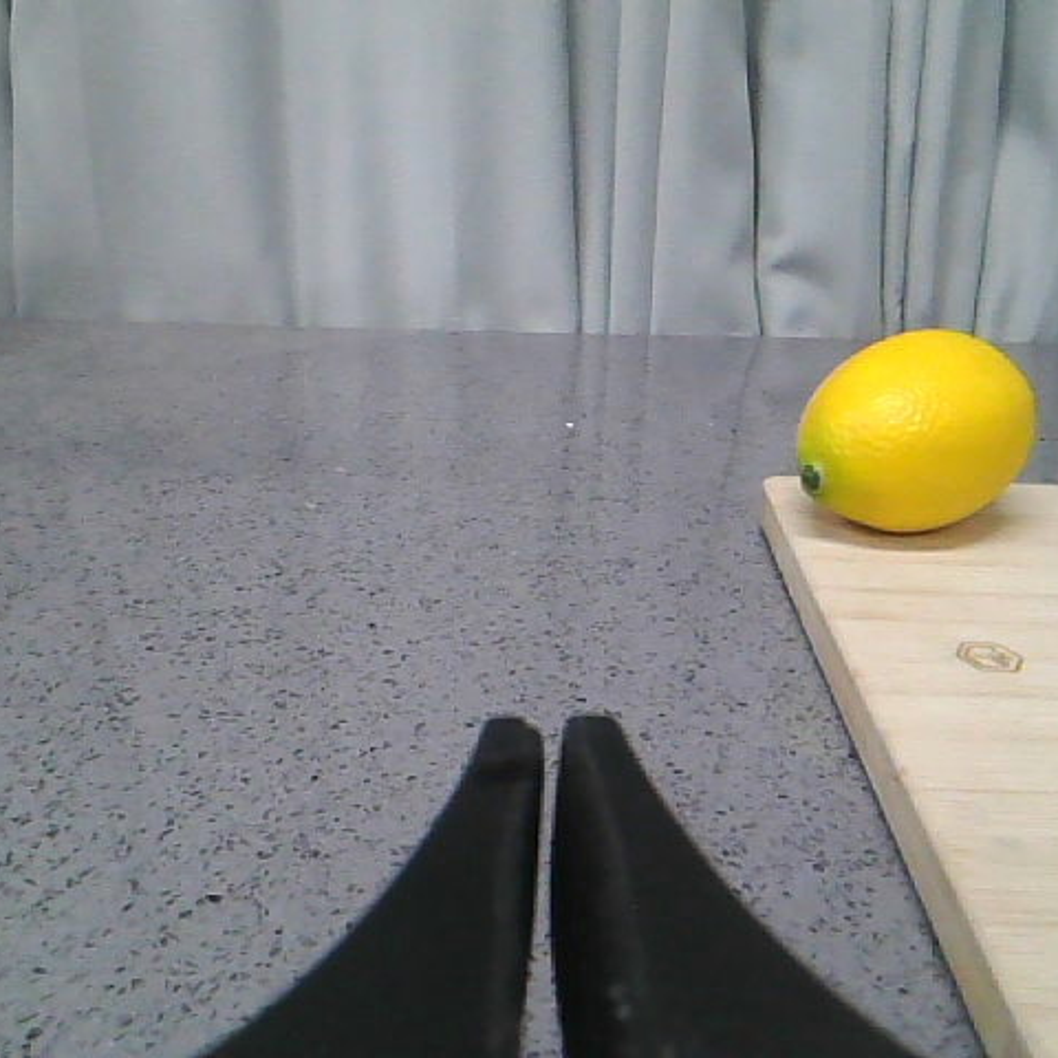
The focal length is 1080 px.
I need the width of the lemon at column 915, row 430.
Approximately 78 mm
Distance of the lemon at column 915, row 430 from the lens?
Approximately 347 mm
